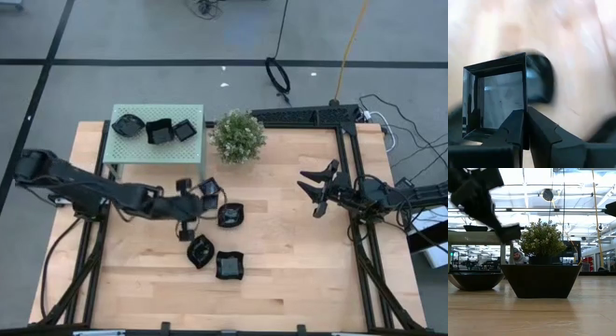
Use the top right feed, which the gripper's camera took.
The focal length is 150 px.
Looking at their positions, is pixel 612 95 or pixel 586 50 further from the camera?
pixel 586 50

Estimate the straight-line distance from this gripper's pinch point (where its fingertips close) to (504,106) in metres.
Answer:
0.02

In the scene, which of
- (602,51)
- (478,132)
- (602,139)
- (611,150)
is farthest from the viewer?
(602,51)

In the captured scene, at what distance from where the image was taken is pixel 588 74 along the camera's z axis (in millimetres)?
236

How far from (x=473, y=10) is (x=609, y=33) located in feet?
0.90

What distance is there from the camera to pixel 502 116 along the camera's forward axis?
121 millimetres

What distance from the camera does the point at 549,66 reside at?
24.6 centimetres

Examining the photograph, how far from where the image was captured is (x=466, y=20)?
312 mm

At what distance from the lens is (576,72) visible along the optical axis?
239mm

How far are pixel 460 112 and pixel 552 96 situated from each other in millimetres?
143

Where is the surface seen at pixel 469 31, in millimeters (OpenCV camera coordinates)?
(-129, -109, 298)

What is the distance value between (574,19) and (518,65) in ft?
0.68

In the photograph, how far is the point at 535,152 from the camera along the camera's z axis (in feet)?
0.27

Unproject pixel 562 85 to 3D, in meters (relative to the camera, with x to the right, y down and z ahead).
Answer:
(0.043, 0.002, 0.232)

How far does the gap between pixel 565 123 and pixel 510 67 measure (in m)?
0.13

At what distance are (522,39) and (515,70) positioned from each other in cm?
16.7

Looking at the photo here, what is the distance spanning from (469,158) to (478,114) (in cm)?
9.9

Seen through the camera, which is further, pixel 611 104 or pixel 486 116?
pixel 611 104

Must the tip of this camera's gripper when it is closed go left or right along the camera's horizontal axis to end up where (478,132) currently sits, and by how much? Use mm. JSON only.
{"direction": "left", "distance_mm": 37}

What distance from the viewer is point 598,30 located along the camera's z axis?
0.873 feet

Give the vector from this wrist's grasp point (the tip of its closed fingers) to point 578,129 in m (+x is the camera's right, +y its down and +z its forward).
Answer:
(0.066, 0.039, 0.096)

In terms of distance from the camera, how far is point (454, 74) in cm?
25.8

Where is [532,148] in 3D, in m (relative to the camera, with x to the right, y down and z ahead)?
(0.000, 0.037, 0.088)

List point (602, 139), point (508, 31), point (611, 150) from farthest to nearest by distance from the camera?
point (508, 31), point (602, 139), point (611, 150)

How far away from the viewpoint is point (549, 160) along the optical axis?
62 millimetres

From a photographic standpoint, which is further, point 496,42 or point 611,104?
point 496,42

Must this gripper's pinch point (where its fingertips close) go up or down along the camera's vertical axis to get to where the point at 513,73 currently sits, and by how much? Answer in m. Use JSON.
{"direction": "up", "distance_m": 0.029}
